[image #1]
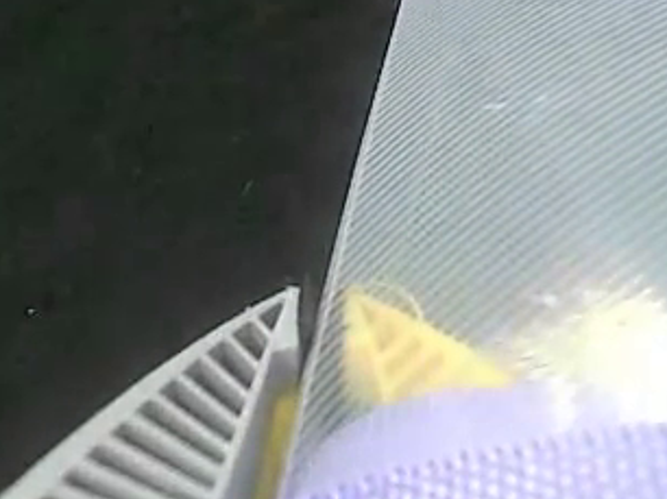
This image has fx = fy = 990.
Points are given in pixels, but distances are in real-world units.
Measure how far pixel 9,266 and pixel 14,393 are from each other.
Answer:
2.6 cm
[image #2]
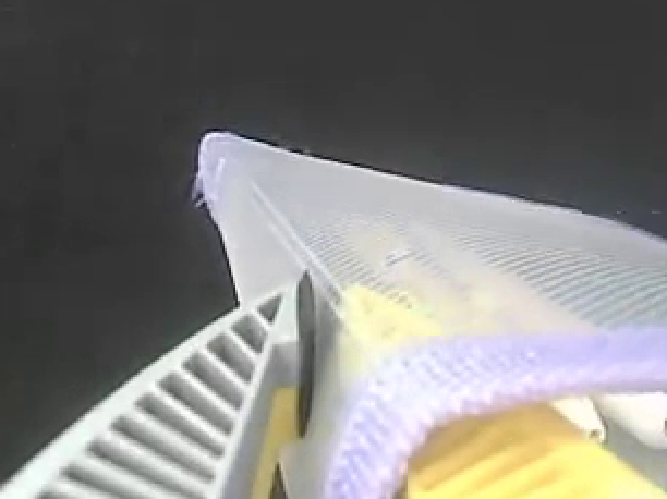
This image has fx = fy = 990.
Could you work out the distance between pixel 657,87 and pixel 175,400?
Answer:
28.1 cm
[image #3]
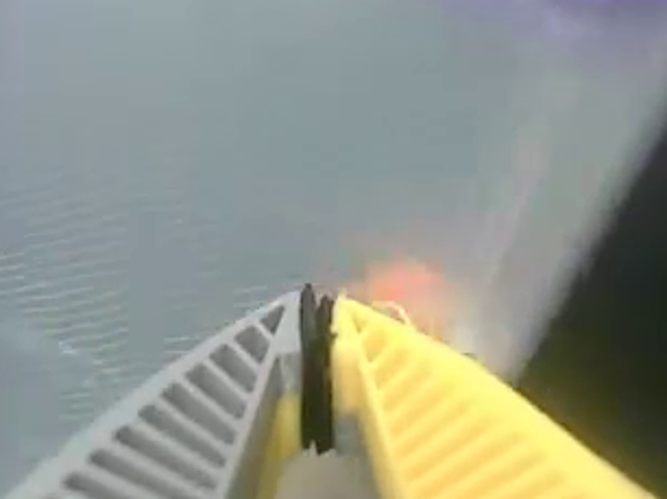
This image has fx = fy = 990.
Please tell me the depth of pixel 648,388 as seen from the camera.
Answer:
35.7 cm
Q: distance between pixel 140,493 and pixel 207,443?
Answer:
1.0 cm
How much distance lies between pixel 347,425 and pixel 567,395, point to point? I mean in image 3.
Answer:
23.2 cm
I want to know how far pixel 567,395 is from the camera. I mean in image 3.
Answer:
34.7 cm
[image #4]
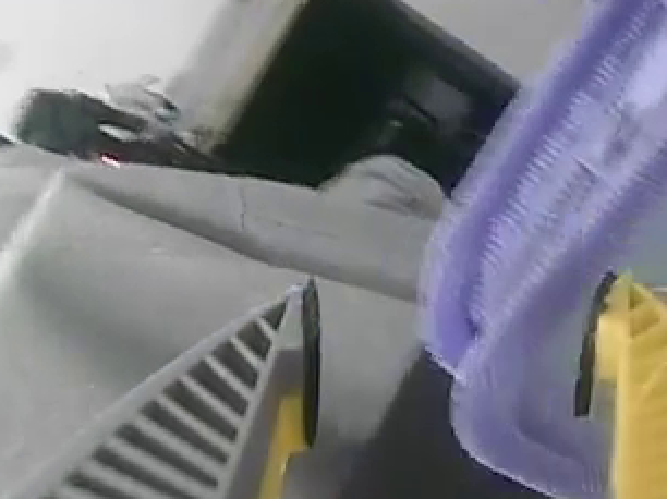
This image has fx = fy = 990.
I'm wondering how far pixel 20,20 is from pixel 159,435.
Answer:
173.2 cm
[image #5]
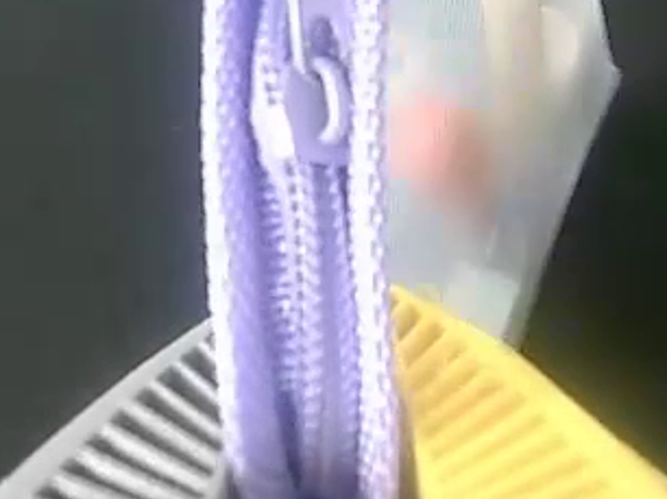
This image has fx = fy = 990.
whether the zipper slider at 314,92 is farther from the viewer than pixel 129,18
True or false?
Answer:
false
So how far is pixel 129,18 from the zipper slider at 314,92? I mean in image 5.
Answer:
38.0 cm
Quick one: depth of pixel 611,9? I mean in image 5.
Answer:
33.2 cm
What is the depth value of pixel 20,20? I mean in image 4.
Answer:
170.8 cm
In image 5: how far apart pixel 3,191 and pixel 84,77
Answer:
6.0 cm
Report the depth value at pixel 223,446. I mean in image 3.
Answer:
10.5 cm
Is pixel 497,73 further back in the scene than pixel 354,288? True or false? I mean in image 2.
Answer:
true
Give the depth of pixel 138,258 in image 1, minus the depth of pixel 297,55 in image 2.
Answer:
-11.5 cm
